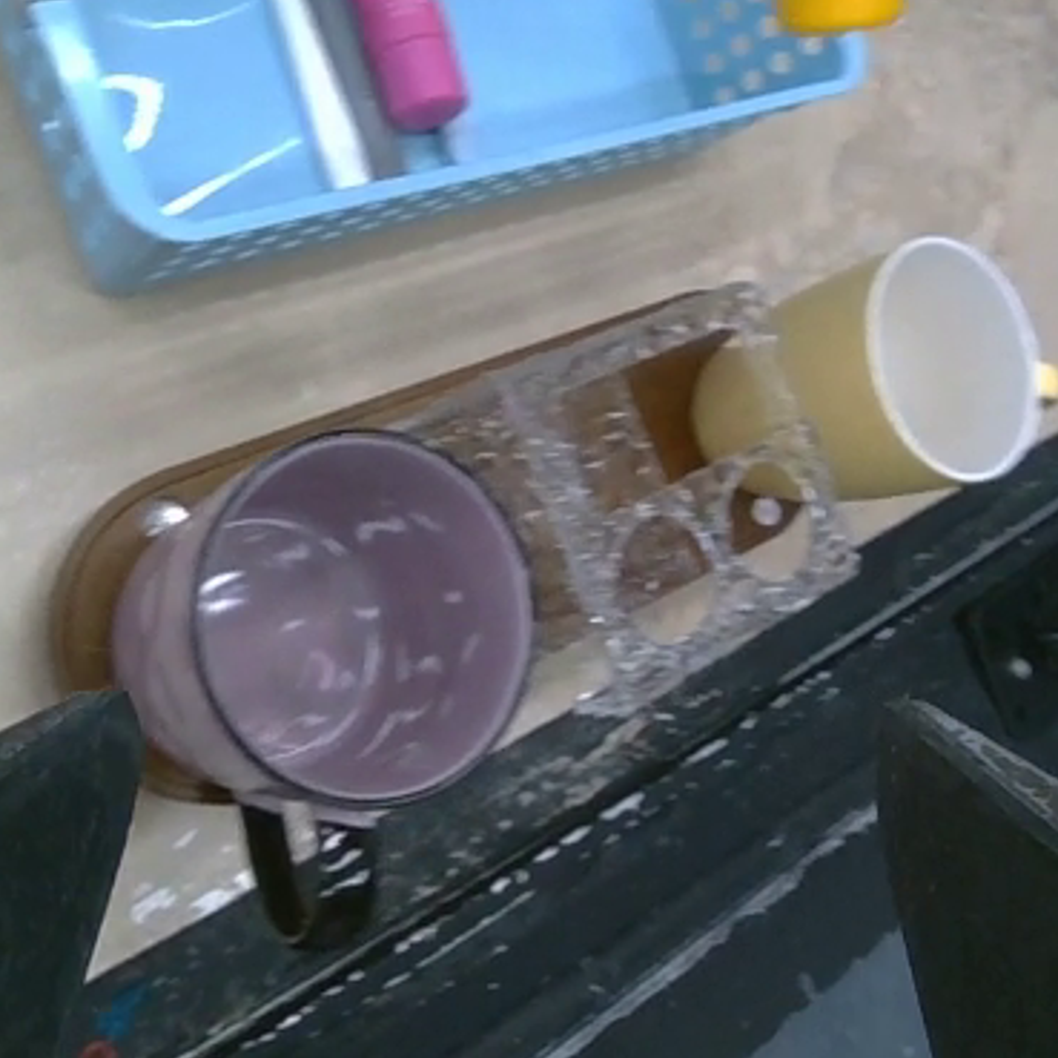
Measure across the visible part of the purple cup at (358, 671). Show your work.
True size ≈ 8.7 cm
Opposite edges: (230, 482), (437, 788)
Size in the image = √((437 − 230)² + (788 − 482)²) = 369 px
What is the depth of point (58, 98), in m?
0.331
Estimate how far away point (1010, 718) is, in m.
0.577
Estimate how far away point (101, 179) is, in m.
0.298
